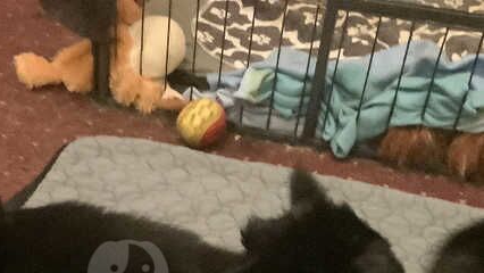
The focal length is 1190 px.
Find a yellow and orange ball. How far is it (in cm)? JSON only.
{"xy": [201, 123], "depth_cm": 156.1}
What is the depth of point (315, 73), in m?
1.539
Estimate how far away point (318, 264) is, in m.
0.878
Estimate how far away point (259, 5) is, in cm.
183.6
